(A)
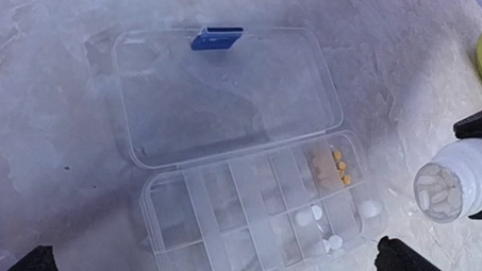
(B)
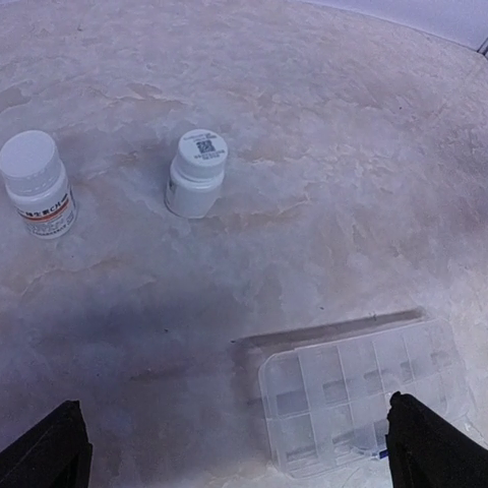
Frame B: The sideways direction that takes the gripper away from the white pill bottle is right.
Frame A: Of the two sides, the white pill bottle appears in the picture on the right.
